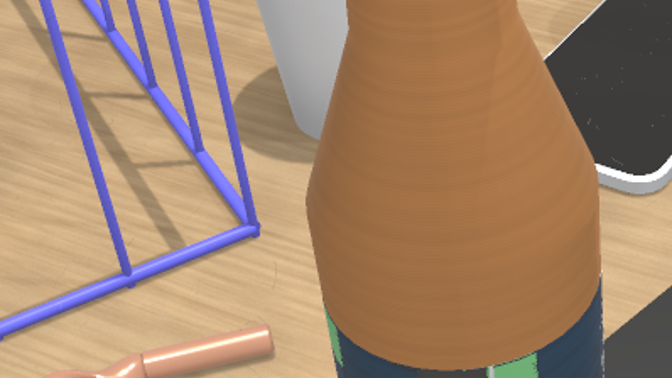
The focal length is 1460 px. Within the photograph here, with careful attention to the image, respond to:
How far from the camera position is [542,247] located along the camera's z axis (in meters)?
0.276

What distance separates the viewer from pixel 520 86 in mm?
268

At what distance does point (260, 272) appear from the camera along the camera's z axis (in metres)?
0.497

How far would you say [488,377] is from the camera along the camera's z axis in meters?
0.290

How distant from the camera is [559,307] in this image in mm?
287

